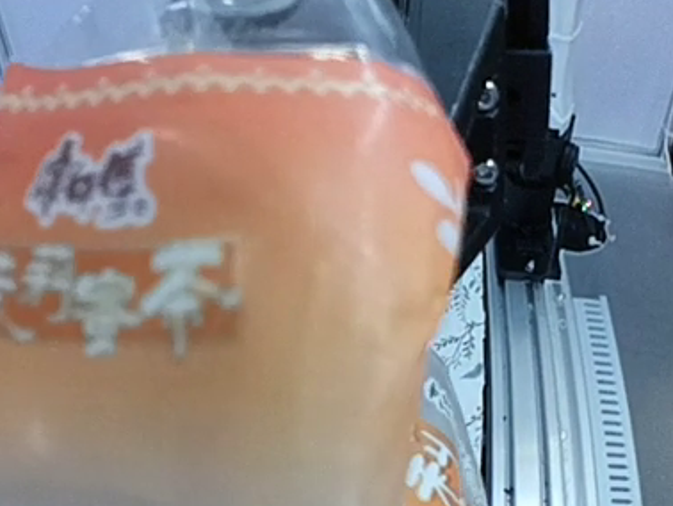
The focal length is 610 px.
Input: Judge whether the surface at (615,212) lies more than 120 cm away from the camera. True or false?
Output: false
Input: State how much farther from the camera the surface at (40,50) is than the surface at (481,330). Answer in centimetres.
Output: 27.6 cm
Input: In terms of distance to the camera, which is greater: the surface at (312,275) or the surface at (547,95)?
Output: the surface at (547,95)
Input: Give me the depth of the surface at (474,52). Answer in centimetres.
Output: 12.6 cm
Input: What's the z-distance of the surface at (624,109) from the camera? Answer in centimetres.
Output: 79.0 cm
